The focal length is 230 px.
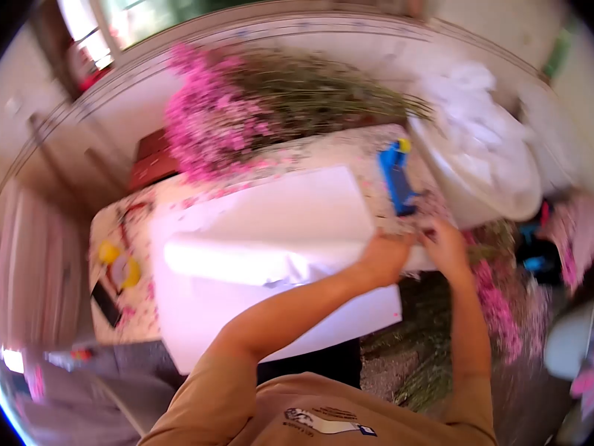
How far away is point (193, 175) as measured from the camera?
614 mm

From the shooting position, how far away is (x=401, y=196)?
22.23 inches

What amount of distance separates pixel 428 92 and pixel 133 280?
1376 mm

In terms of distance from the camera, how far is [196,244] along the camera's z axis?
0.529 metres

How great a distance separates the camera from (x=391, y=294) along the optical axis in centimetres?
48.4

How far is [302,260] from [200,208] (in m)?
0.334

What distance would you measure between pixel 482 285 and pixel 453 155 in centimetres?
76.6

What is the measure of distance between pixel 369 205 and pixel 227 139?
1.393 ft

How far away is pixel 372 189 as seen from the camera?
2.042 ft

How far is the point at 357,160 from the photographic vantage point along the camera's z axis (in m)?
0.651

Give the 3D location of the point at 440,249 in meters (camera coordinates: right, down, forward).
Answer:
(0.266, 0.046, 0.364)

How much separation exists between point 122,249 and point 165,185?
0.814 feet

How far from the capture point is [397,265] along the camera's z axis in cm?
36.6

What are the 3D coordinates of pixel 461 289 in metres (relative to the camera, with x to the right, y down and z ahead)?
(0.286, 0.114, 0.310)

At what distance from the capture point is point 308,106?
60.7cm

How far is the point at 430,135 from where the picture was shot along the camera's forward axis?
0.653 metres

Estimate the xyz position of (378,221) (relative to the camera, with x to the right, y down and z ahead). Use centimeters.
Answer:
(21.4, -0.4, 57.5)

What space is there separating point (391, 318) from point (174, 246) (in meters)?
0.579
